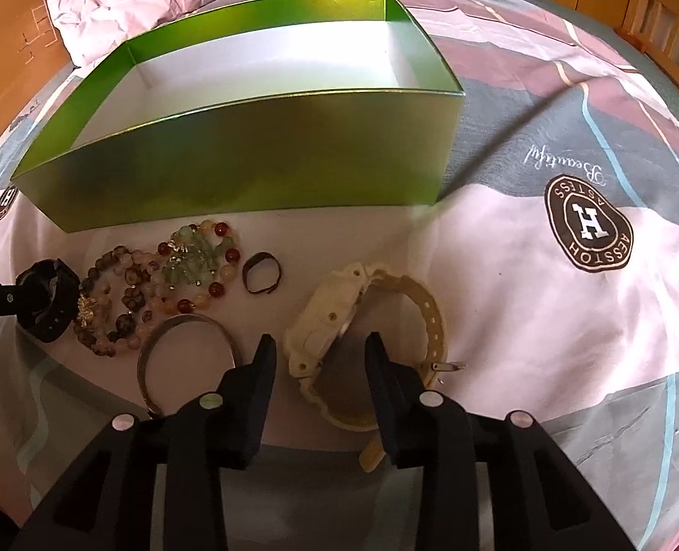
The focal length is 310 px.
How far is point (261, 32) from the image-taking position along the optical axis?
8.64 inches

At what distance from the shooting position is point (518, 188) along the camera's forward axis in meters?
0.17

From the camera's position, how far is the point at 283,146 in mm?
124

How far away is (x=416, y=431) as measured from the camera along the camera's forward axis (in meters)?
0.07

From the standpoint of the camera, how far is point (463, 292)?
142mm

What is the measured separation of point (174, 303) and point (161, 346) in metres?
0.02

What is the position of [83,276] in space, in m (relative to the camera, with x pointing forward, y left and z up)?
(0.154, 0.171, -0.002)

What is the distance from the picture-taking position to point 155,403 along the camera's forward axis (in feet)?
0.40

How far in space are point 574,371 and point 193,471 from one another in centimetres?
16.4

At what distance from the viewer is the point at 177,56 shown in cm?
22.6

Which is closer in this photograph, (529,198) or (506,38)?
(529,198)

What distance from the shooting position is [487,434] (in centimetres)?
6.8

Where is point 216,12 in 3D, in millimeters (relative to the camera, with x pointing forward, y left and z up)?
(191, 111, 246)

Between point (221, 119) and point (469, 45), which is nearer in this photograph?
point (221, 119)

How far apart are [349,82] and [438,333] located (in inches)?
8.39

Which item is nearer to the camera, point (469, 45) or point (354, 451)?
point (354, 451)

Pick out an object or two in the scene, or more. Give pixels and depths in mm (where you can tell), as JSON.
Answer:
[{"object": "small dark ring", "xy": [262, 280]}, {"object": "green box", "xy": [247, 159], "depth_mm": 130}, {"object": "patterned bedspread", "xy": [517, 259], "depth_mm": 147}, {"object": "cream watch", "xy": [328, 319], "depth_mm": 109}, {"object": "metal bangle", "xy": [187, 338]}]

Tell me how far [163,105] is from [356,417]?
30.9 cm
